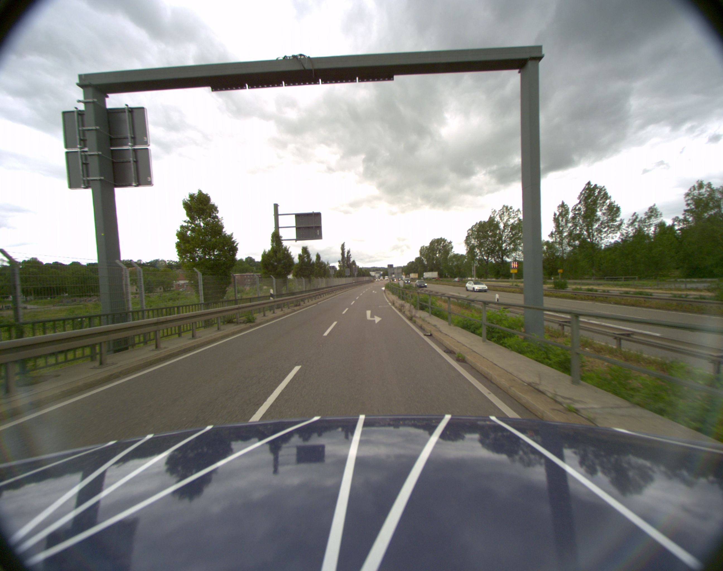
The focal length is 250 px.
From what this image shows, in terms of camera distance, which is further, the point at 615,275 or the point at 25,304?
the point at 615,275

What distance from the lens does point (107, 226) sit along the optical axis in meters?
6.62

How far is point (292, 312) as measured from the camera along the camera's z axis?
1547 centimetres

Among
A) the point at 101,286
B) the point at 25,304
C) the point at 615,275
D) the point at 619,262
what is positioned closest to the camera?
the point at 25,304

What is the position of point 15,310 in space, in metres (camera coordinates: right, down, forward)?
(-6.14, 0.39, 4.49)

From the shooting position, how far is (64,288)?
5237 millimetres

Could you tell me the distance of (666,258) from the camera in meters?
45.9

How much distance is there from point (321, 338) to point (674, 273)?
221 feet

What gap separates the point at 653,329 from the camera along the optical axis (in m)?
11.7

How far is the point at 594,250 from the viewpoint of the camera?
50.8 m

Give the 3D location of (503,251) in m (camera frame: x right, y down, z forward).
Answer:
(42.97, -11.15, 77.77)

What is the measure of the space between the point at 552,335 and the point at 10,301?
14414mm

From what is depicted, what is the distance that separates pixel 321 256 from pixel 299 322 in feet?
76.5

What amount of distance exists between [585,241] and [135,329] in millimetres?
65596

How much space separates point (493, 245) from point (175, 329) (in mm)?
87416

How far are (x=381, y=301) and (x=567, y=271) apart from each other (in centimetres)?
6456

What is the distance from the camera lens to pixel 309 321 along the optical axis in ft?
40.2

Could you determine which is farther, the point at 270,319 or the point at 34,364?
the point at 270,319

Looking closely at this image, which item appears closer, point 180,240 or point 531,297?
point 531,297

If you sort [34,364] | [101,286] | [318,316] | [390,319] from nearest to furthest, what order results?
[34,364]
[101,286]
[390,319]
[318,316]

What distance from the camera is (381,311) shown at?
635 inches

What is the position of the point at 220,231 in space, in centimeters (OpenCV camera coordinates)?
(-599, -238, 1066)

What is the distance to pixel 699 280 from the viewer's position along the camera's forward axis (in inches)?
1396
